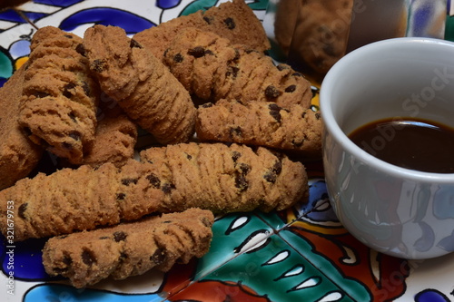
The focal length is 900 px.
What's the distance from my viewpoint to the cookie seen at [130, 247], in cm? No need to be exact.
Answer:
35
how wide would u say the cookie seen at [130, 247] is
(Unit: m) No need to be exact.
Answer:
0.02
